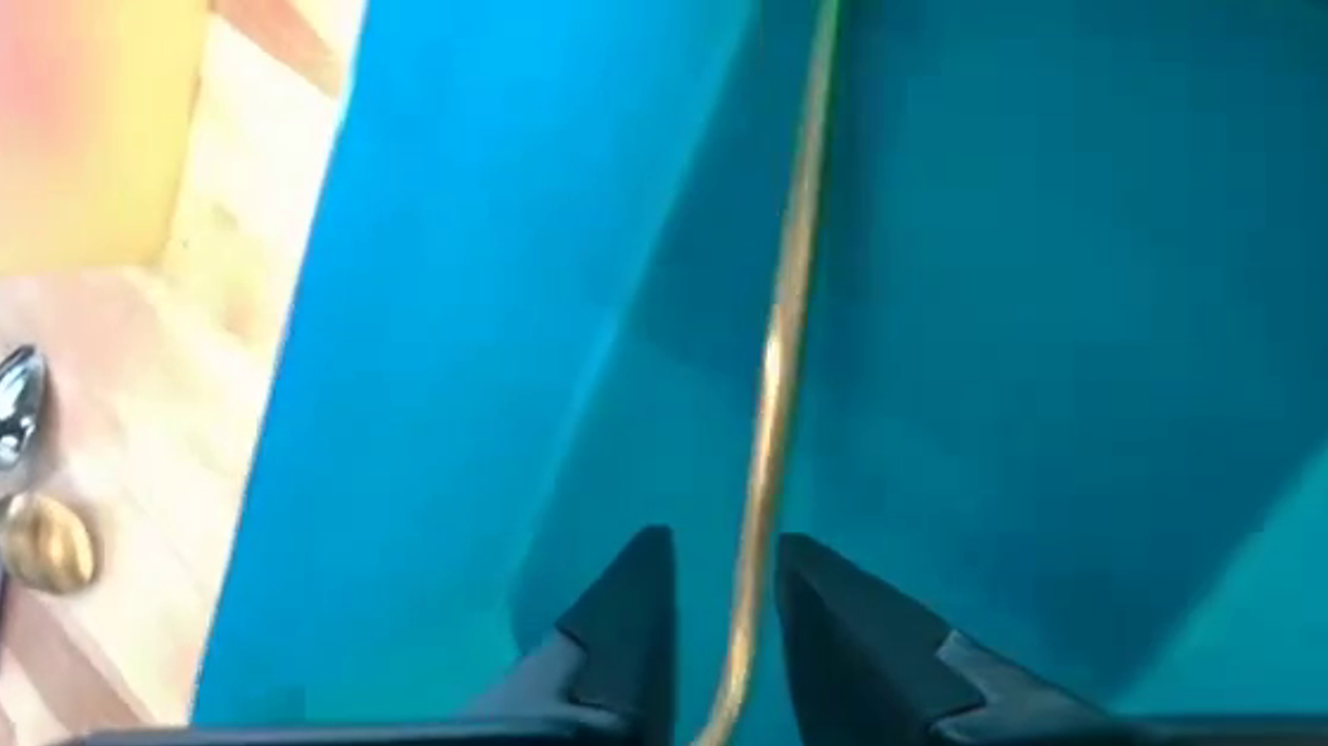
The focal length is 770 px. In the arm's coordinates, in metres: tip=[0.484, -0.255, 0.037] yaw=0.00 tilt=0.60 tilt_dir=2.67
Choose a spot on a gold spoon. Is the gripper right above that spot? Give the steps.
Gold spoon: pixel (773, 378)
Going straight down, the gripper lands at: (819, 521)
Gap right in the image ~ -0.005 m
Gap up in the image ~ 0.024 m
Image right, in the arm's axes = (cos(yaw), sin(yaw)) = (cos(0.00), sin(0.00)) = (1.000, 0.000)
Image up, in the arm's axes = (-sin(yaw), cos(yaw)) = (0.000, 1.000)
Move = gap right * image right + gap up * image up = -0.005 * (1.000, 0.000) + 0.024 * (0.000, 1.000) = (-0.005, 0.024) m
Goal = tip + move = (0.484, -0.255) + (-0.005, 0.024) = (0.479, -0.231) m
Length of the move = sqrt((-0.005)**2 + 0.024**2) = 0.025 m
Lined up (within 0.02 m)? 0.025 >= 0.02, so no
